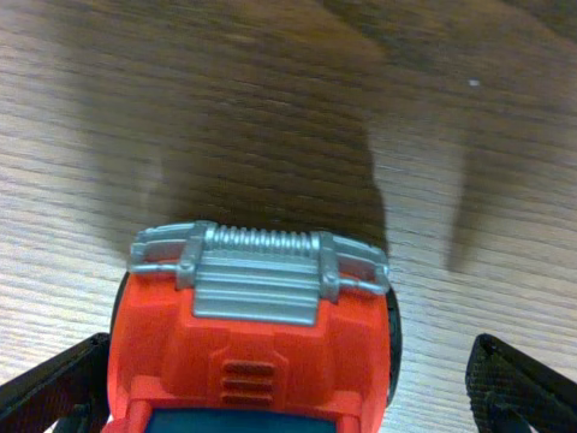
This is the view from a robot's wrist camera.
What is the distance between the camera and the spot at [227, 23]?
8.4 cm

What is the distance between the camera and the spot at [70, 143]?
9.6 cm

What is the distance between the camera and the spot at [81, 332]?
12.3 cm

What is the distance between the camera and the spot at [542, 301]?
11.2 cm

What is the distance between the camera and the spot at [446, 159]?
9.5 cm

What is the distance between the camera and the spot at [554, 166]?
9.5 cm

